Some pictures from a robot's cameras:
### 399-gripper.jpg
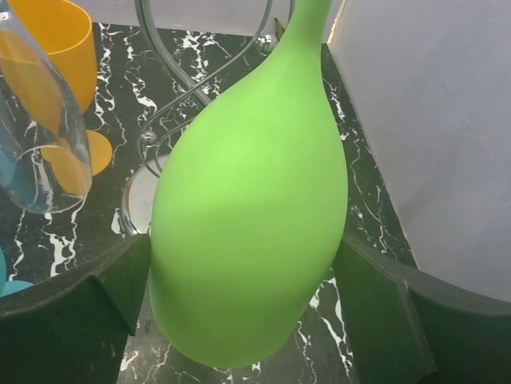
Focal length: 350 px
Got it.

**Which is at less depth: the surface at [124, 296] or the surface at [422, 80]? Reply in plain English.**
The surface at [124, 296] sits closer.

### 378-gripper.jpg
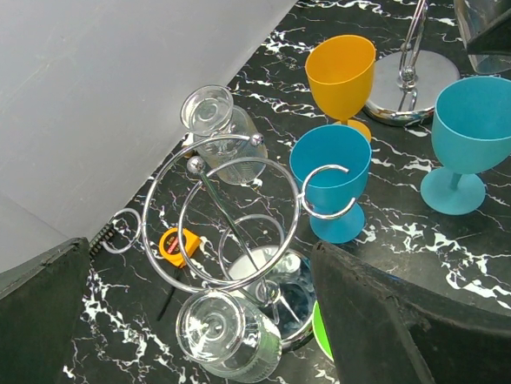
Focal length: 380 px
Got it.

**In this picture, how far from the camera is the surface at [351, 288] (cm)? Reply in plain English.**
The surface at [351, 288] sits about 11.2 cm away.

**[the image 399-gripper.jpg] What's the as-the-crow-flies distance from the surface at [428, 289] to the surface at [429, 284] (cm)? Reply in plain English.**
About 0.6 cm.

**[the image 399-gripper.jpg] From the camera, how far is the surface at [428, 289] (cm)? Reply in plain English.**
About 8.2 cm from the camera.

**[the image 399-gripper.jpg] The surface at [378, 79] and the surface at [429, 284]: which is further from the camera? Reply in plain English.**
The surface at [378, 79] is further.

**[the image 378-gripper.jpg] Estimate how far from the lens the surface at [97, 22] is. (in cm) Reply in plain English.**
About 50.5 cm.

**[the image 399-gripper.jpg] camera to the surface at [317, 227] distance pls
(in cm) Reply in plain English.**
11.5 cm or so.

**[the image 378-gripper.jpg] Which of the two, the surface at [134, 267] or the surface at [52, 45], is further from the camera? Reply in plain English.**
The surface at [134, 267] is the more distant one.

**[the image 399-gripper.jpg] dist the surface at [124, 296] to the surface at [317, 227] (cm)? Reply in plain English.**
I get 6.7 cm.

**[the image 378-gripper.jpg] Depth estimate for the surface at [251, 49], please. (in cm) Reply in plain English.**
About 79.3 cm.

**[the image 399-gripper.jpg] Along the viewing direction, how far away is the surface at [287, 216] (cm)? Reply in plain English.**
The surface at [287, 216] sits about 10.8 cm away.

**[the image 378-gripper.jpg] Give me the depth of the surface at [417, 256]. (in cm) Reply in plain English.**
Its depth is about 51.1 cm.

